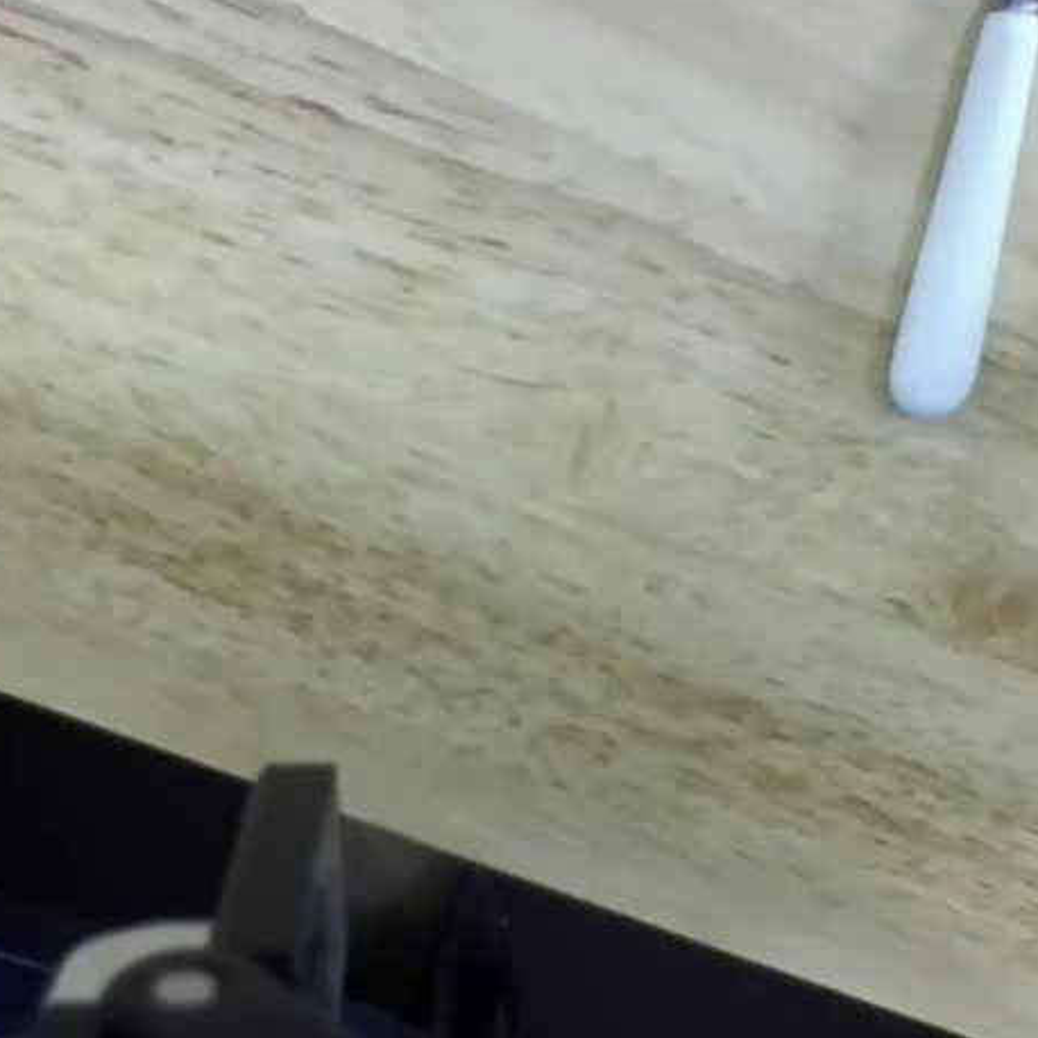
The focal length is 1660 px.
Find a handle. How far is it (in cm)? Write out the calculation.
Position in the image: (943, 320)
Edges: (924, 417), (1006, 11)
Span in pixels = √((1006 − 924)² + (417 − 11)²) = 414 px
Physical span ≈ 6.1 cm
Distance from the camera = focal length × physical span / span in pixels = 1660 × 6.1 / 414 = 24.5 cm
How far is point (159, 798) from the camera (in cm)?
78.4
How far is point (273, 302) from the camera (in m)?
0.261
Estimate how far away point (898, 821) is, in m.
0.299
